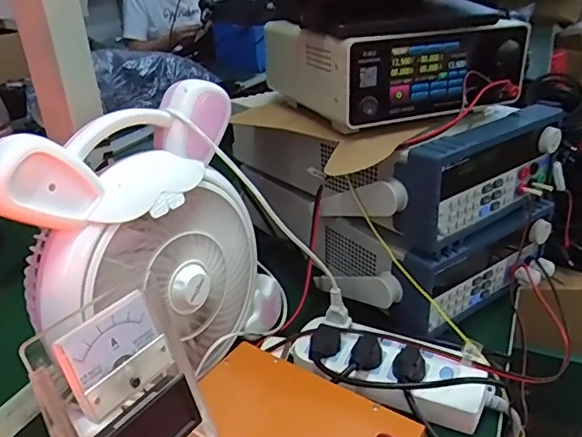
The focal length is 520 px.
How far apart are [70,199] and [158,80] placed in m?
1.159

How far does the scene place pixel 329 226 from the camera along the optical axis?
2.062 feet

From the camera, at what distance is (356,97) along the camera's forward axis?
0.492 meters

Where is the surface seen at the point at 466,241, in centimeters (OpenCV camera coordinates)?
(18.2, 2.3, 53.7)

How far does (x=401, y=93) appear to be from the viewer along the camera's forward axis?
20.49 inches

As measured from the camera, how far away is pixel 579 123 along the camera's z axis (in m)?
0.947

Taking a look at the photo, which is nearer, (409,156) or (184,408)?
(184,408)

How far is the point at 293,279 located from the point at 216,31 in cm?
177.3

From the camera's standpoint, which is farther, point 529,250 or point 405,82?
point 529,250

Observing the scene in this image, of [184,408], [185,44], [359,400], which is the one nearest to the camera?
[184,408]

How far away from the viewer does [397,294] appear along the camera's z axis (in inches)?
21.76

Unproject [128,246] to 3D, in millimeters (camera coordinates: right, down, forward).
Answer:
(-127, 22, 405)

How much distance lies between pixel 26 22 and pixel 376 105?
325 mm

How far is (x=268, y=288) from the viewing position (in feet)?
1.859

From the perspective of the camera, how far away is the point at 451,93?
0.531 metres

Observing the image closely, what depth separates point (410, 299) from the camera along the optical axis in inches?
21.47

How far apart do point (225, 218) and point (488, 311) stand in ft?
1.100

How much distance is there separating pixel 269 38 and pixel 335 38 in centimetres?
17.2

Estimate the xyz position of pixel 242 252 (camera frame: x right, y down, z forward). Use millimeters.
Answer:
(-48, 33, 510)

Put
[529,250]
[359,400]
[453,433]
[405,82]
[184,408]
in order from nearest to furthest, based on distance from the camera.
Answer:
[184,408], [359,400], [453,433], [405,82], [529,250]

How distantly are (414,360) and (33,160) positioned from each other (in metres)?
0.350

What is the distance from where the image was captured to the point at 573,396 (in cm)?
107.2

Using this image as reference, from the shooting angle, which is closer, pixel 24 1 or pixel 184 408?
pixel 184 408
